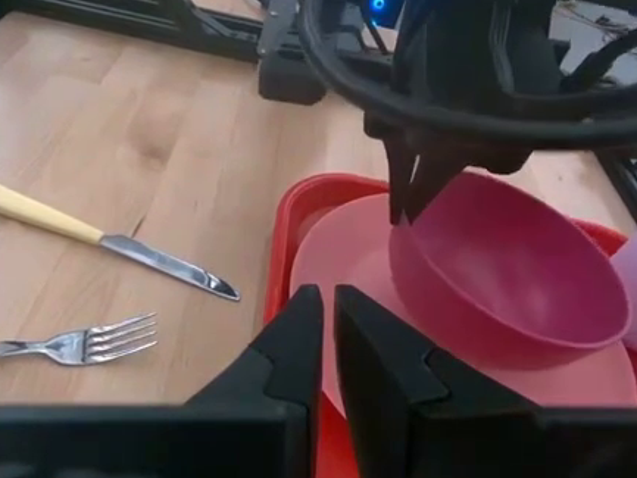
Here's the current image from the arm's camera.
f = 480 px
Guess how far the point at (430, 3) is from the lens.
20.5 cm
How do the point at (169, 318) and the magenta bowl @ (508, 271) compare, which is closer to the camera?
The point at (169, 318)
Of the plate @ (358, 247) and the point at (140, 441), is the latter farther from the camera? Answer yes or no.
No
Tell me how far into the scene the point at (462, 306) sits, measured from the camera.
26.5 cm
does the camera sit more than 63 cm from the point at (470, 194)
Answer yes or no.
No
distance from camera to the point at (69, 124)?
41.0 cm
